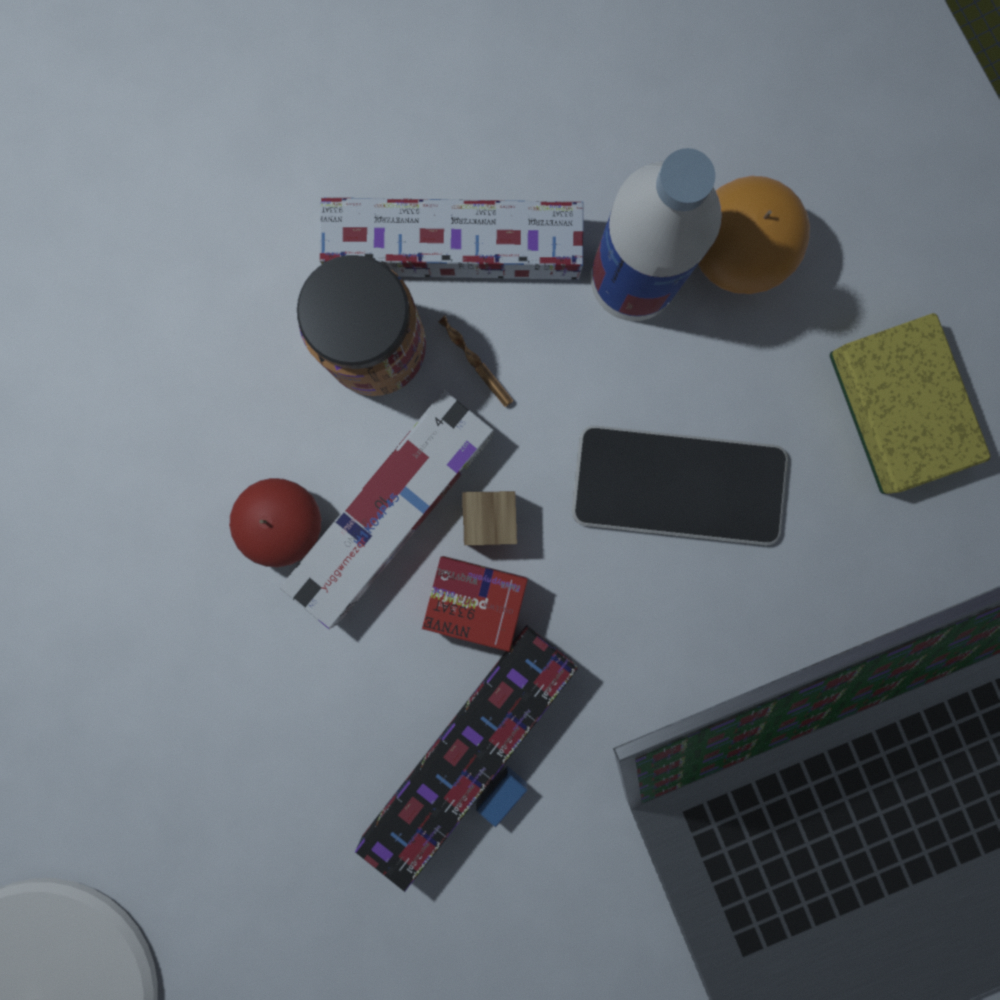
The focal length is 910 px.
* **the jar at <361, 324> distance from lens:** 22.5 inches
* **the phone at <679, 485> depth from viewpoint:** 26.4 inches
* **estimated depth of the block at <501, 796>:** 25.5 inches
